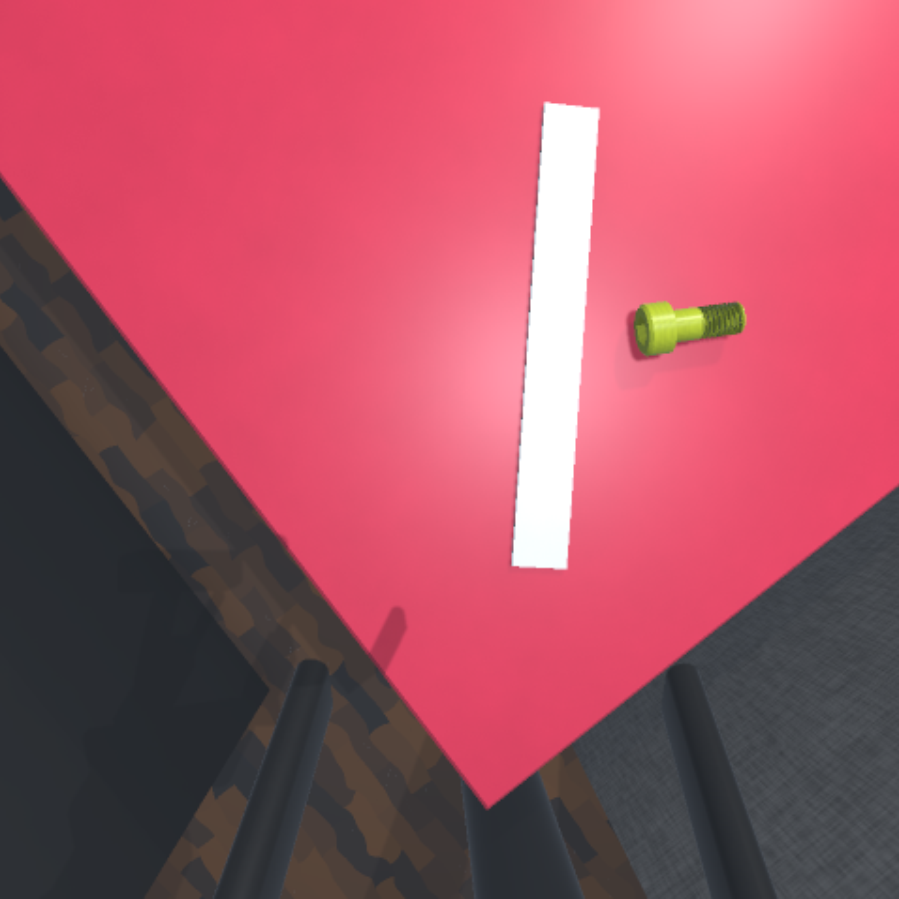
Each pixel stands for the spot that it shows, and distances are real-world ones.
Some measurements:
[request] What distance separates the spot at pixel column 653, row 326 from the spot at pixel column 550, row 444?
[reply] 74 mm
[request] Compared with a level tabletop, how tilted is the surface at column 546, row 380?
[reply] 0°
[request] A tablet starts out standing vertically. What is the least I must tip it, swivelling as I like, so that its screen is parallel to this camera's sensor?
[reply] 88°
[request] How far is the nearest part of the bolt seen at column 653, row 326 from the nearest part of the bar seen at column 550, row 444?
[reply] 24 mm
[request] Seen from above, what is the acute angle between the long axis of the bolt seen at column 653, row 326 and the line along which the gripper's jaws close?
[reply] 9°
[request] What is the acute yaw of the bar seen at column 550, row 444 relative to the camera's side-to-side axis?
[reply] 86°
